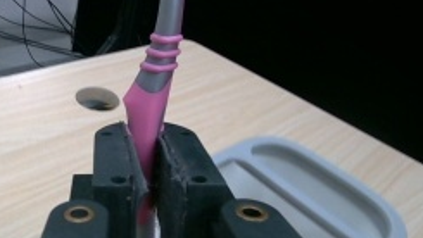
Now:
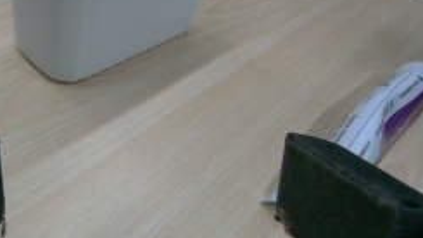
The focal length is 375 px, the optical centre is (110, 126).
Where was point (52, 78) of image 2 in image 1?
out of view
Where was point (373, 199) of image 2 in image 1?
on the gripper
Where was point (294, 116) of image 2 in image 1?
out of view
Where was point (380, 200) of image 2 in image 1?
on the gripper
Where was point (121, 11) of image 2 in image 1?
out of view
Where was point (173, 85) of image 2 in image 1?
out of view
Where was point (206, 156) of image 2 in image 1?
out of view
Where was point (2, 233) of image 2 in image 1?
out of view
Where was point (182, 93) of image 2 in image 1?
out of view
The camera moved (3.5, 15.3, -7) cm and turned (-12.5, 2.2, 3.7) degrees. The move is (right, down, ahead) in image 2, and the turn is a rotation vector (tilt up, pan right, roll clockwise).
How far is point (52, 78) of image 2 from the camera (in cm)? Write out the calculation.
Same point in image 1: out of view, so can't triangulate
Depth ≈ 25.3 cm
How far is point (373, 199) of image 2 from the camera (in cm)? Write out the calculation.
Same point in image 1: it moves with the camera, so can't triangulate
Depth ≈ 6.5 cm
